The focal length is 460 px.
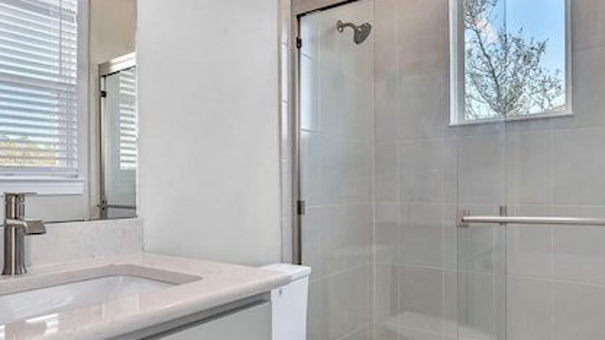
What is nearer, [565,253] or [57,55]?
[57,55]

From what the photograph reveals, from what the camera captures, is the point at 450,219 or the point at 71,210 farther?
the point at 450,219

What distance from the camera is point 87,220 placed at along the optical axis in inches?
46.6

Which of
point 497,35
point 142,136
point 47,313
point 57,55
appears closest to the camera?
point 47,313

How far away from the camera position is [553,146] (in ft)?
6.15

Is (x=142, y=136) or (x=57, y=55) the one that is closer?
(x=57, y=55)

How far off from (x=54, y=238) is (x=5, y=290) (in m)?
0.22

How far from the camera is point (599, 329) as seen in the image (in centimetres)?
180

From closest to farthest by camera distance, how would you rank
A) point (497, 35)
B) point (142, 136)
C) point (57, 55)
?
point (57, 55), point (142, 136), point (497, 35)

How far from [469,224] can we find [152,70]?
126 centimetres

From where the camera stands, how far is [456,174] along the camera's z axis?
176cm

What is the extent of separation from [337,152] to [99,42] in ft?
3.48

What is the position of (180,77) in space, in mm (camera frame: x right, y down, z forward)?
(-398, -299, 1490)

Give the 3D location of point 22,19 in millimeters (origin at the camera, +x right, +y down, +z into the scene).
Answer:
(-665, -357, 1085)

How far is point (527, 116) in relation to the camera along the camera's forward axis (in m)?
1.87

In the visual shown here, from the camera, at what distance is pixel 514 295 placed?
6.37 ft

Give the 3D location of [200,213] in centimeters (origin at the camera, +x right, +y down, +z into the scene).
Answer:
(-35, 15, 155)

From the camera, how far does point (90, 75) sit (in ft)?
4.00

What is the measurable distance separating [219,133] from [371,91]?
697mm

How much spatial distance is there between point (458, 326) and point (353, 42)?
1.22 m

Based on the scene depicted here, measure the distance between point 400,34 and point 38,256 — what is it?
149 cm

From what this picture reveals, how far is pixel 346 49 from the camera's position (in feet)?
6.54

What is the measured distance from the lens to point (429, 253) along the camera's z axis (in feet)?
6.03
